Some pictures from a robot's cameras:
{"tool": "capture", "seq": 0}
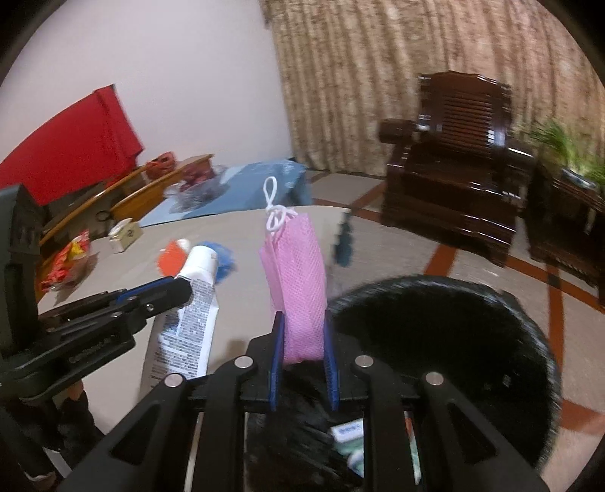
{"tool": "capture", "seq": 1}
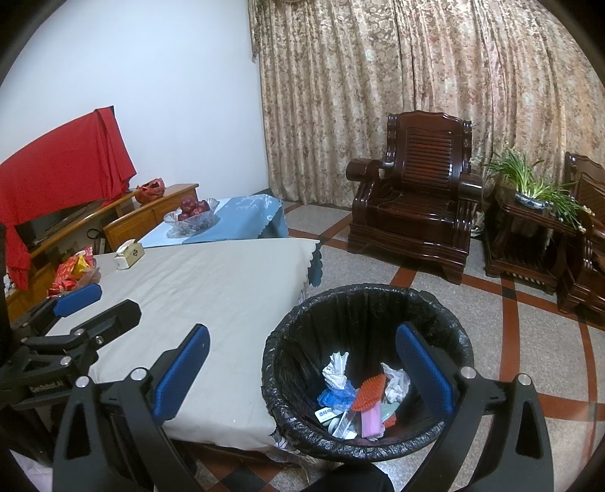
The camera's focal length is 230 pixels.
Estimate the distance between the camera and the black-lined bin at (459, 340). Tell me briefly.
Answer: 30.1cm.
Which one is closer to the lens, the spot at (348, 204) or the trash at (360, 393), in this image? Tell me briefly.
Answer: The trash at (360, 393), it seems.
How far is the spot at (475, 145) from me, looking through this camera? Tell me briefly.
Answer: Close to 128.0cm.
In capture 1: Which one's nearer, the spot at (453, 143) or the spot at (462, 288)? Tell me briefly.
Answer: The spot at (462, 288), it seems.
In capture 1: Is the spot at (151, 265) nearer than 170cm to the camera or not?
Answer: Yes.
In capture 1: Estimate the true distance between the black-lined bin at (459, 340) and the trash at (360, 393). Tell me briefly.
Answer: Around 24.2cm, point to point.
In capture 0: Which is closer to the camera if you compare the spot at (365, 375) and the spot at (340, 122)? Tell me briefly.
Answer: The spot at (365, 375) is nearer the lens.
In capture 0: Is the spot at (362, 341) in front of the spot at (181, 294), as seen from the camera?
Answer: No.
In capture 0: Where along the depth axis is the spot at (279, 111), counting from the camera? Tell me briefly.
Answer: 219.7cm from the camera.
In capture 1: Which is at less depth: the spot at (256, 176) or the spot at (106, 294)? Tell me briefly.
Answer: The nearer one is the spot at (106, 294).
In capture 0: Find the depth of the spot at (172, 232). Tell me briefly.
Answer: The camera is 62.6cm from the spot at (172, 232).
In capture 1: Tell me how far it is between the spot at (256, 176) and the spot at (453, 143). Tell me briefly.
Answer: Estimated: 212.3cm.
